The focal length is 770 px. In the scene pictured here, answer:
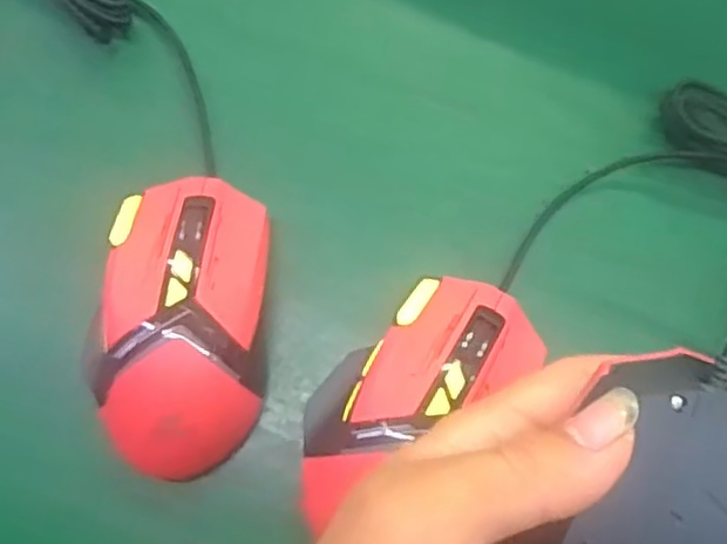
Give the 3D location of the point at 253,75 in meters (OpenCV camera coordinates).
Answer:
(-0.053, -0.095, 0.369)

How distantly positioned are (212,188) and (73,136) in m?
0.087

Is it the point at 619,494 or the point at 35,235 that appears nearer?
the point at 619,494

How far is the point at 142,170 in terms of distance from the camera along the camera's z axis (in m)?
0.360

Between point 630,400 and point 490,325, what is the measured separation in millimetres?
118

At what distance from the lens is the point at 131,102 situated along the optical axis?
0.364 meters

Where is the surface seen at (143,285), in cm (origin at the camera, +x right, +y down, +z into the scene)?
(-8.6, 0.5, 29.9)

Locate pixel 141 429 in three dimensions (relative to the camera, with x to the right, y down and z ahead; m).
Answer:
(-0.084, 0.060, 0.291)

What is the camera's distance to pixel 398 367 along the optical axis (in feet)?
0.956

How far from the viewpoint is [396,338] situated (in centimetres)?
29.6

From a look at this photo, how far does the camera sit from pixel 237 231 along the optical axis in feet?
1.046

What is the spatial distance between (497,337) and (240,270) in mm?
106

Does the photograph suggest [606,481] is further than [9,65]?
No

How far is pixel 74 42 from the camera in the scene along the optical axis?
1.209ft

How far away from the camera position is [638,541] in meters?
0.198

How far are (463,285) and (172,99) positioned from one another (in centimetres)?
16.3

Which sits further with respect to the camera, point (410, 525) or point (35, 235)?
point (35, 235)

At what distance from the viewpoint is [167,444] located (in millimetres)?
295

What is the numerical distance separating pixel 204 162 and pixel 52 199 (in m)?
0.075

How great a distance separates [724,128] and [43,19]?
32.1 centimetres

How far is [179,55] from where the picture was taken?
362 millimetres

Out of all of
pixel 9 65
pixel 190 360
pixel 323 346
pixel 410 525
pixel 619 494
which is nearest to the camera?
pixel 410 525

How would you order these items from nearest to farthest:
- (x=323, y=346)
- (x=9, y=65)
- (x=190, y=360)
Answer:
1. (x=190, y=360)
2. (x=323, y=346)
3. (x=9, y=65)
